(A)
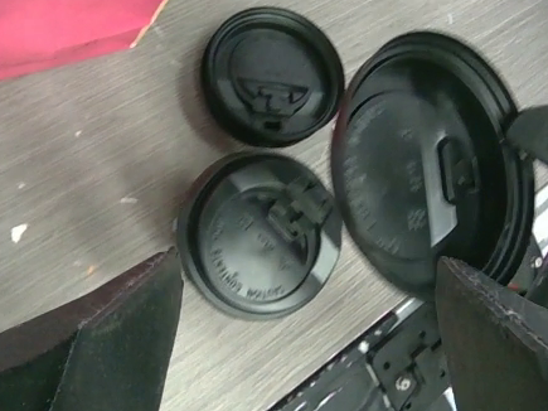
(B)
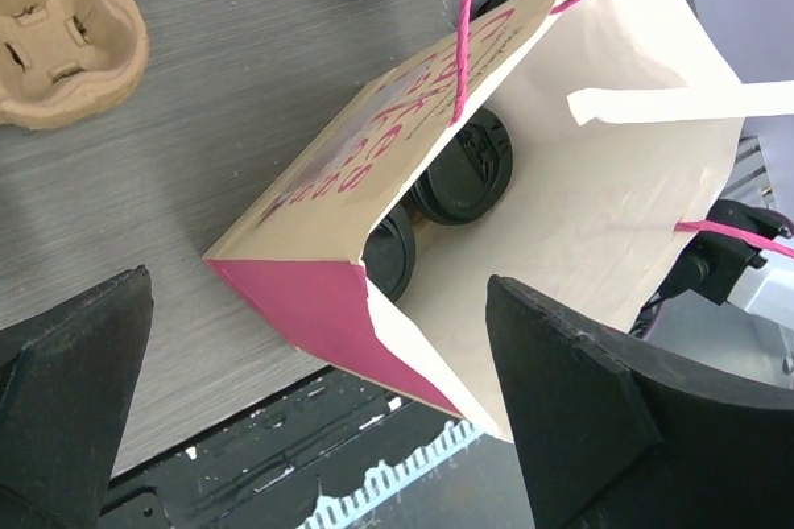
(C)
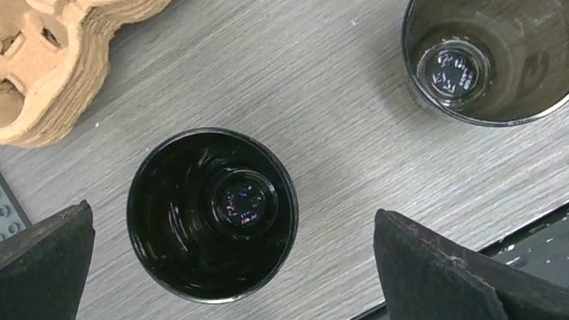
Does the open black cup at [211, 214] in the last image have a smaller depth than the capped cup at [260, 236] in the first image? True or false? false
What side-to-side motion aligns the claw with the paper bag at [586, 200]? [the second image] 6.0 inches to the right
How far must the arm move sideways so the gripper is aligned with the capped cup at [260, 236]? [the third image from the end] 1.0 inches to the left
